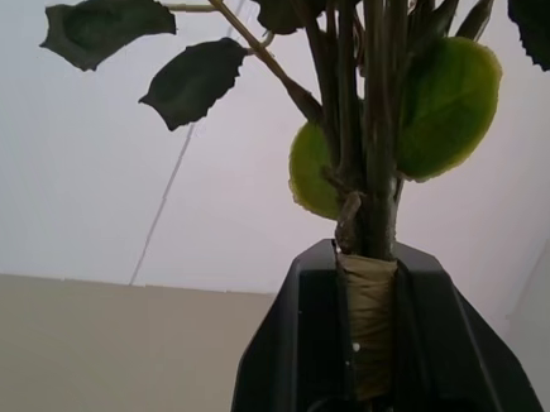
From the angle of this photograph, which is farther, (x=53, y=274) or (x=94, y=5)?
(x=53, y=274)

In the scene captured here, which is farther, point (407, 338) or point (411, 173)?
point (411, 173)

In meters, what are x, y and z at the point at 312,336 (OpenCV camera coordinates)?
(0.005, 0.018, 0.066)

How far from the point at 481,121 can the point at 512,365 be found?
0.05 m

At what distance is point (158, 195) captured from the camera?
1.986ft

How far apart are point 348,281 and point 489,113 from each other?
0.04 metres

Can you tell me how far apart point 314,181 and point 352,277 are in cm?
3.3

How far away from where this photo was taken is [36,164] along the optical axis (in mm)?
502

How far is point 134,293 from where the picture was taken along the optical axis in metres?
0.62

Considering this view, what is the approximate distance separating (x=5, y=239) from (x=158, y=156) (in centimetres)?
17.8

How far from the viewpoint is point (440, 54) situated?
0.09 m

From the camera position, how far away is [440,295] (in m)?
0.07

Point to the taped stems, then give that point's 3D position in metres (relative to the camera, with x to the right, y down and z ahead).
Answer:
[369, 309], at (0.015, 0.017, 0.080)

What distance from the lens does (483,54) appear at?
93 mm

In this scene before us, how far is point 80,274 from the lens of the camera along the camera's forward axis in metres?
0.58

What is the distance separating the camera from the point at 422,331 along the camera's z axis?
6.7cm

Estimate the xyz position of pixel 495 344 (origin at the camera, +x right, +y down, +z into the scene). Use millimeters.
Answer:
(30, 19, 66)

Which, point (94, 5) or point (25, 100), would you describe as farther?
point (25, 100)
